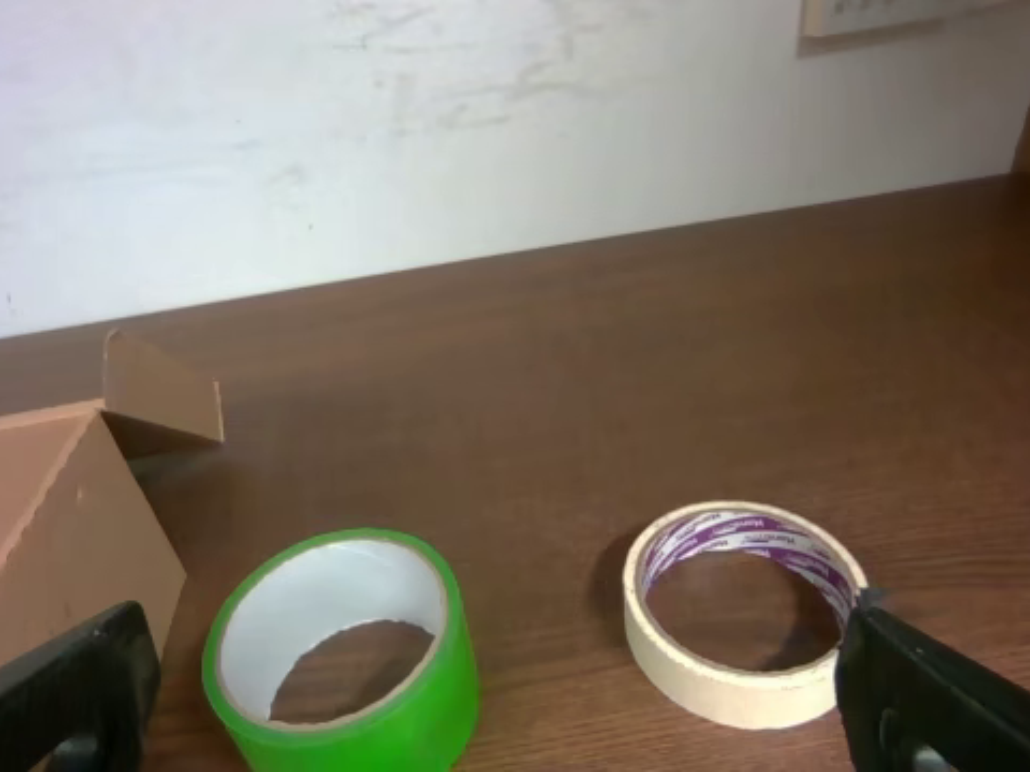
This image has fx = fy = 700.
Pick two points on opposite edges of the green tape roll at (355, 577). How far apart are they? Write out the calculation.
Physical size ≈ 9.0 cm
Edge pixels: (207, 650), (471, 650)
Apparent size = 471 - 207 = 264 px
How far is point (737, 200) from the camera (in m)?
0.617
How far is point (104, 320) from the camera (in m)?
0.602
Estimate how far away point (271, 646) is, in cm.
27.0
